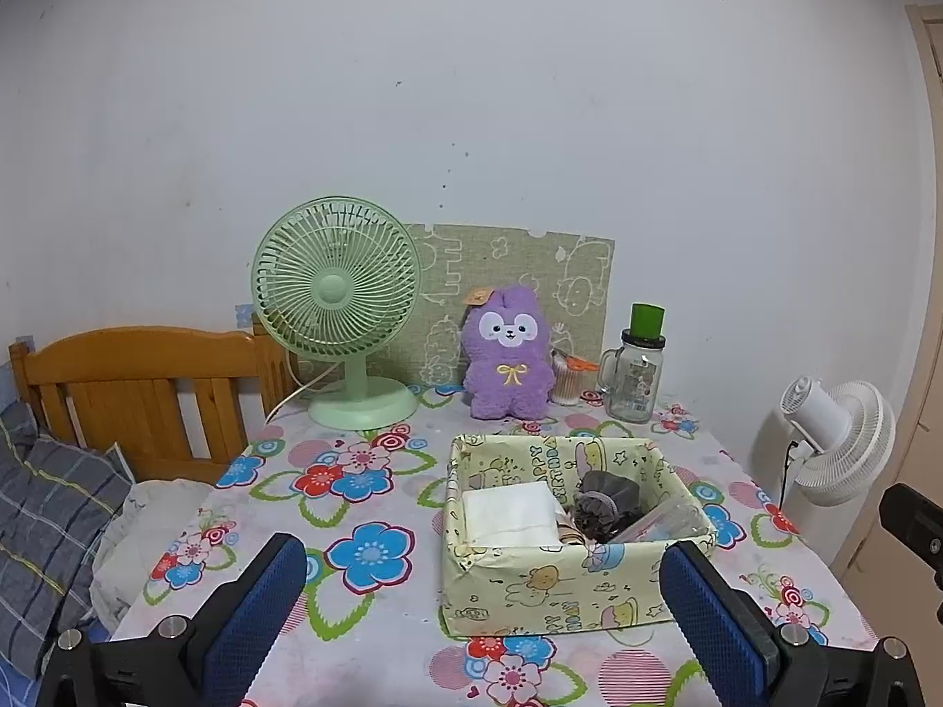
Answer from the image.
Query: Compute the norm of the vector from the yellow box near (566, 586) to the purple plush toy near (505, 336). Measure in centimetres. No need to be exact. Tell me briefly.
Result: My estimate is 44 cm.
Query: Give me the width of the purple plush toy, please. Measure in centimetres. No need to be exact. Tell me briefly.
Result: 13 cm or so.
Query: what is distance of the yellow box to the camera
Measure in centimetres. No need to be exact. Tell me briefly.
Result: Roughly 26 cm from the viewpoint.
